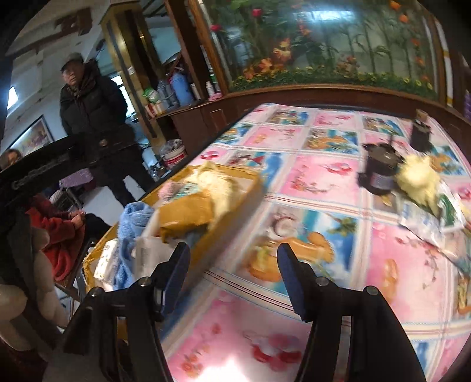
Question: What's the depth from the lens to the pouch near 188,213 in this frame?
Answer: 21.0 centimeters

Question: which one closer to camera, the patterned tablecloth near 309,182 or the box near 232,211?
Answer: The box

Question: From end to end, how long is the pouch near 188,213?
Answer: 7.1 centimeters

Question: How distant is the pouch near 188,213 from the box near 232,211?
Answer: 5.3 centimeters

